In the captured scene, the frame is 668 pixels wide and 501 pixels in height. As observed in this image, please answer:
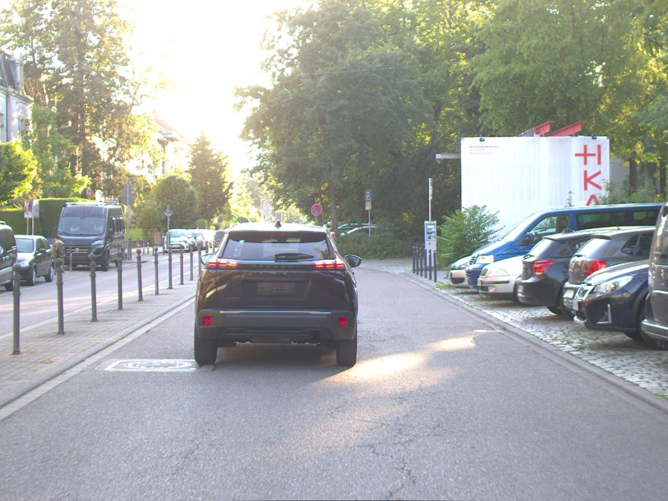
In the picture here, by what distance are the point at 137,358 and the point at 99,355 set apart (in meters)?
0.48

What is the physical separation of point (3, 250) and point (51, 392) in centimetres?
2345

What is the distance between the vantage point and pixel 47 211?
79292 mm

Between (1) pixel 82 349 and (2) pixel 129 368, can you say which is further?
(1) pixel 82 349

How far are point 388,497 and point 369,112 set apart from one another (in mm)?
66194

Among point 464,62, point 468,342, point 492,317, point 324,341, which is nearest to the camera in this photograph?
point 324,341

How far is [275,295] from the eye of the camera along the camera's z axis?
14.6 m

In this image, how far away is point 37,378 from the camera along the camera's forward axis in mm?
14090

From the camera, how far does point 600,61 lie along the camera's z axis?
48.5 metres

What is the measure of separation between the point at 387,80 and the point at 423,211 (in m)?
7.07

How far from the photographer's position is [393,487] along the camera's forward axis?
851 centimetres

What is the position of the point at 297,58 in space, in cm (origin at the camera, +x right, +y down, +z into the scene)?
(-175, -924, 6931)

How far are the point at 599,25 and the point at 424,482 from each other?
141 feet

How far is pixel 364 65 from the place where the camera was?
65.9 m

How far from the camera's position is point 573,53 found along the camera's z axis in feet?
159

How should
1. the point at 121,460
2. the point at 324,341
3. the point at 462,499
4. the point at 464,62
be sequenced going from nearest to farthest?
the point at 462,499, the point at 121,460, the point at 324,341, the point at 464,62

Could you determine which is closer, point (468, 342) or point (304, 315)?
point (304, 315)

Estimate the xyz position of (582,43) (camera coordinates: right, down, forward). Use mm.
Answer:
(8269, -6853, 47527)

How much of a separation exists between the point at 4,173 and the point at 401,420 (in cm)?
5247

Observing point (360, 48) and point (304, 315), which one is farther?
point (360, 48)

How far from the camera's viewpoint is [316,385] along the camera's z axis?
1384 centimetres

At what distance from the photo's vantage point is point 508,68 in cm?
5126

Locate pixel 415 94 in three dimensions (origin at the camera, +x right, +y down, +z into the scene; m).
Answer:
(3.83, -7.35, 67.62)
